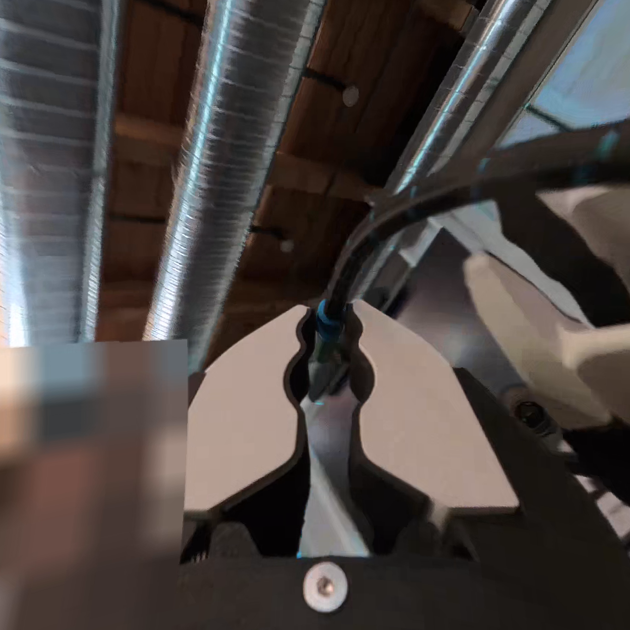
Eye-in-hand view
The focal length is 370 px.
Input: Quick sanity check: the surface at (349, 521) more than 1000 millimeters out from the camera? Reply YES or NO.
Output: YES
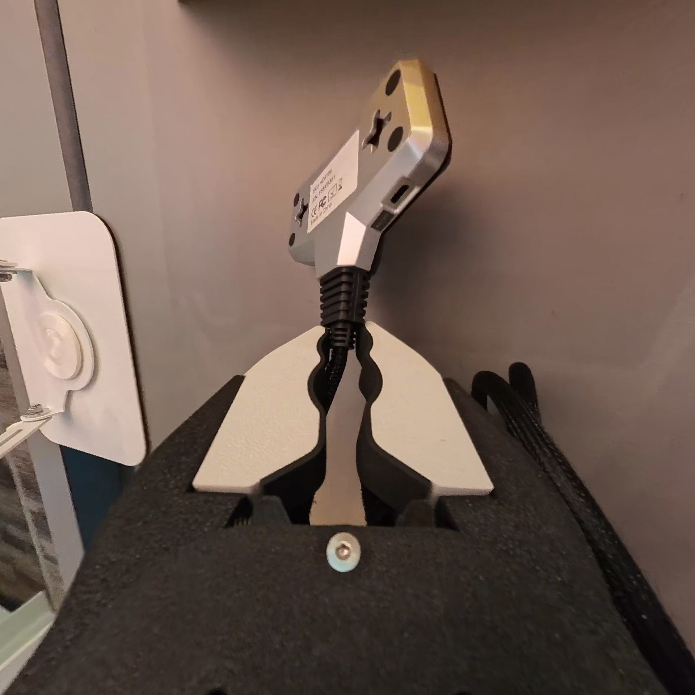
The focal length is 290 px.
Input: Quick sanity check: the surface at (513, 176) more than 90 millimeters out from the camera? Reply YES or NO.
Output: YES
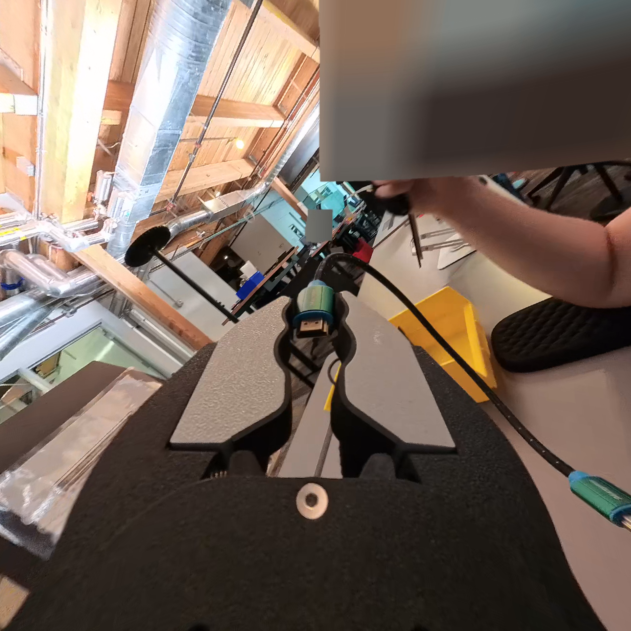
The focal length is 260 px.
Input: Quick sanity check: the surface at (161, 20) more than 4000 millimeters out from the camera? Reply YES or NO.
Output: NO
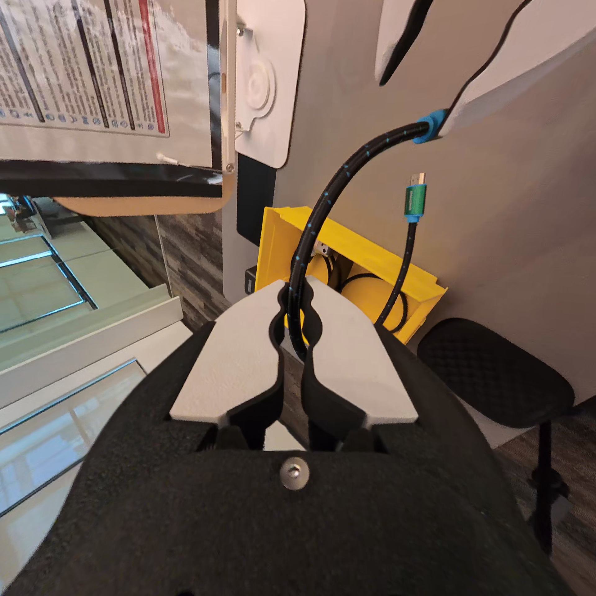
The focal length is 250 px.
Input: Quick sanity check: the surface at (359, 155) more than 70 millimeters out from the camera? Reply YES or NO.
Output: YES
